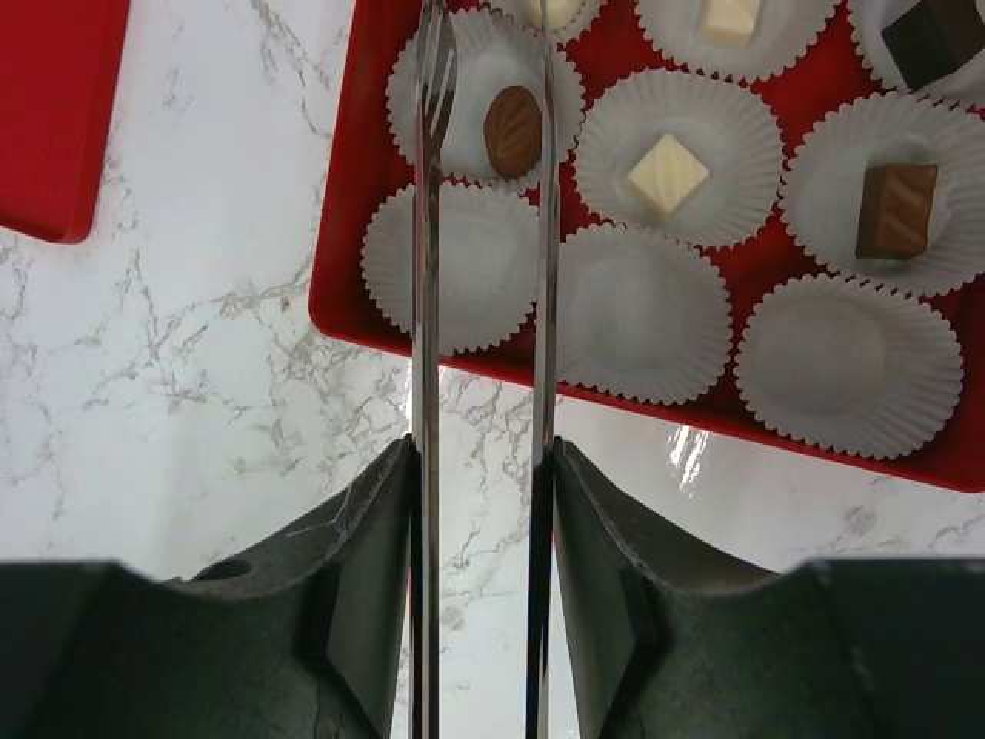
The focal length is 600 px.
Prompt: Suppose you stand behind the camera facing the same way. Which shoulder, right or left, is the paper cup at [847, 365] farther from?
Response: Left

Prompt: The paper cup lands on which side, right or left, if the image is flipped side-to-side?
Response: Left

